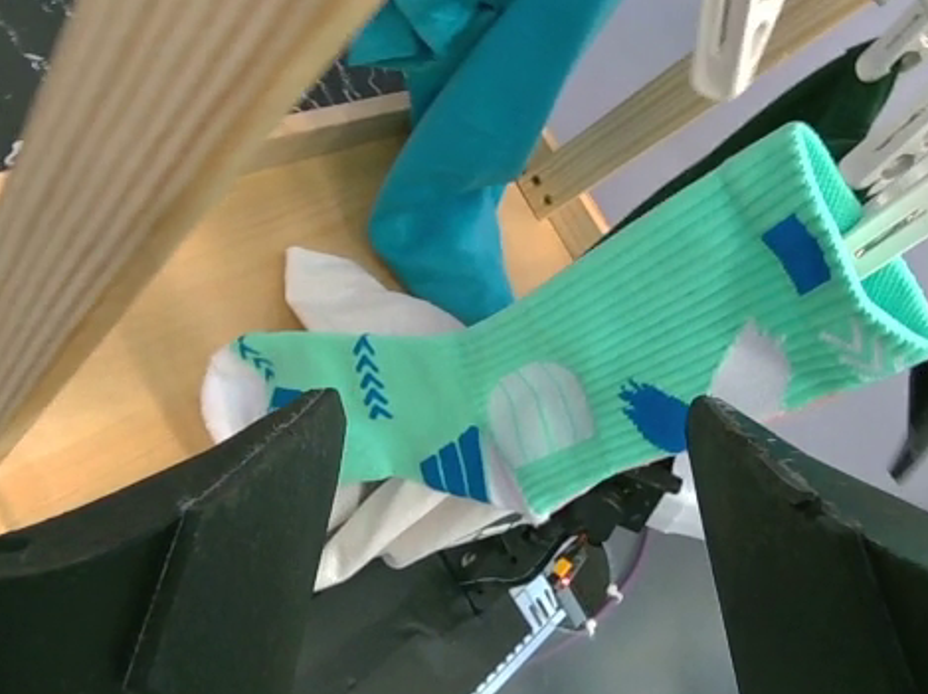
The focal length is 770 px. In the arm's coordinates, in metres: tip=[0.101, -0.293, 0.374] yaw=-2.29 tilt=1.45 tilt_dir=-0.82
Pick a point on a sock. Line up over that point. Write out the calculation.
Sock: pixel (519, 410)
Going straight down, the gripper lands at: (63, 639)
Gap right in the picture: about 0.105 m
Gap up in the picture: about 0.077 m
Picture right, in the arm's axes = (cos(yaw), sin(yaw)) = (cos(-2.29), sin(-2.29)) = (-0.659, -0.752)
Picture up, in the arm's axes = (-sin(yaw), cos(yaw)) = (0.752, -0.659)
Move = gap right * picture right + gap up * picture up = 0.105 * (-0.659, -0.752) + 0.077 * (0.752, -0.659) = (-0.011, -0.130) m
Goal = tip + move = (0.101, -0.293) + (-0.011, -0.130) = (0.090, -0.423) m
Distance to move = sqrt((-0.011)^2 + (-0.130)^2) = 0.130 m
Lined up before the move (within 0.02 m)? 0.130 >= 0.02, so no
